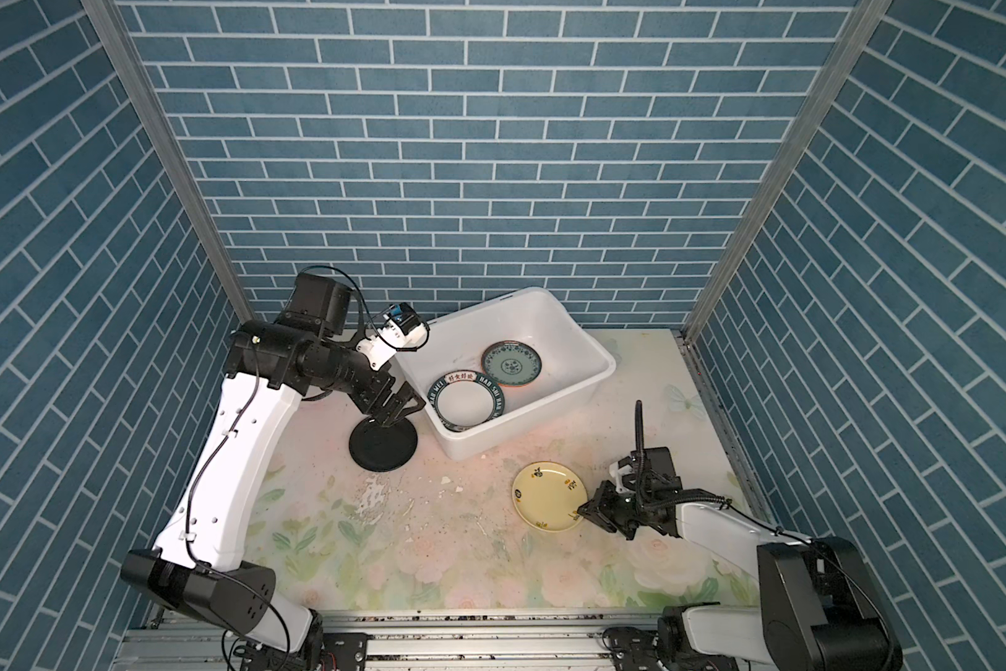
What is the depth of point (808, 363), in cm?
85.5
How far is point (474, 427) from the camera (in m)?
0.868
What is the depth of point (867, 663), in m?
0.419
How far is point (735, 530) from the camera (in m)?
0.540
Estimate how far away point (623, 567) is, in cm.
84.8
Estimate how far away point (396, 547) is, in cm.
86.9
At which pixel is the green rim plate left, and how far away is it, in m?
(463, 401), 1.068 m
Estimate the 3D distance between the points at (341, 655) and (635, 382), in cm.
87.2
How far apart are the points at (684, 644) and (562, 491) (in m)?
0.339
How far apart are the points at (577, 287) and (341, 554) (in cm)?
82.7
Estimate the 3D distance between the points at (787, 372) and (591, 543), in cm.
52.2
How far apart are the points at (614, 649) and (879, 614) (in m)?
0.418
